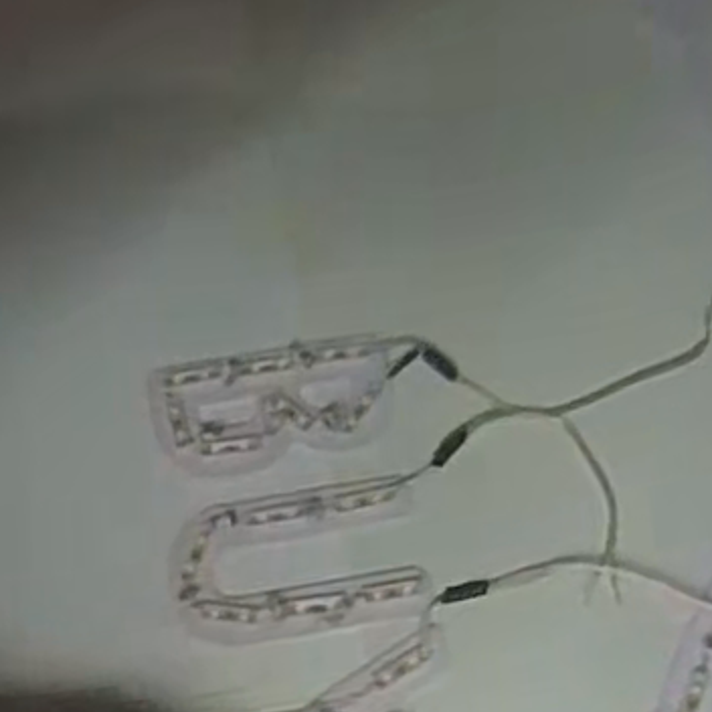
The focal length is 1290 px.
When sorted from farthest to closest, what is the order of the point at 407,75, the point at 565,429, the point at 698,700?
the point at 407,75, the point at 565,429, the point at 698,700

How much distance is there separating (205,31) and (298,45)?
5.1 centimetres

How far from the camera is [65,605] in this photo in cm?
54.2

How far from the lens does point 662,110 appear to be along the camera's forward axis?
2.086ft

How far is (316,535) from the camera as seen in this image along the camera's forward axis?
56.1cm

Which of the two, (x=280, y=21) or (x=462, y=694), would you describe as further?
(x=280, y=21)

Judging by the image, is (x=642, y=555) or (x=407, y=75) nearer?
(x=642, y=555)

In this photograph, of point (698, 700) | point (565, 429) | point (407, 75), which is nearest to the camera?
point (698, 700)

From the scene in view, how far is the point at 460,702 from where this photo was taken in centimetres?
52.5

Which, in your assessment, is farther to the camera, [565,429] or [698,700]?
[565,429]

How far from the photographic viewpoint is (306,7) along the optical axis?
2.340ft

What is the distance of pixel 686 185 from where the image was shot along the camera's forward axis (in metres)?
0.622

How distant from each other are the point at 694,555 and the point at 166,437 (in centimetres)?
23.8

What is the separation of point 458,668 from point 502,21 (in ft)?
1.100

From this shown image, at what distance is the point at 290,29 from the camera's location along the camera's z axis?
2.320 ft

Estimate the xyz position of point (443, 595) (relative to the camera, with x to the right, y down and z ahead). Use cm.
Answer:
(3.8, 10.3, 54.6)

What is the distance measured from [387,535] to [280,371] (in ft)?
0.304

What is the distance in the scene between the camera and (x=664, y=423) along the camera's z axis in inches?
22.79

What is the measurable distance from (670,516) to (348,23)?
1.041 feet

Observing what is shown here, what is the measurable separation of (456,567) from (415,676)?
51 mm

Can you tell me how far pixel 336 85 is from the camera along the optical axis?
27.16 inches

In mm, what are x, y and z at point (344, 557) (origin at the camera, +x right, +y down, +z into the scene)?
(-5, 87, 554)

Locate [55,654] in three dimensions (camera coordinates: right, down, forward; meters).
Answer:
(-0.125, 0.124, 0.530)
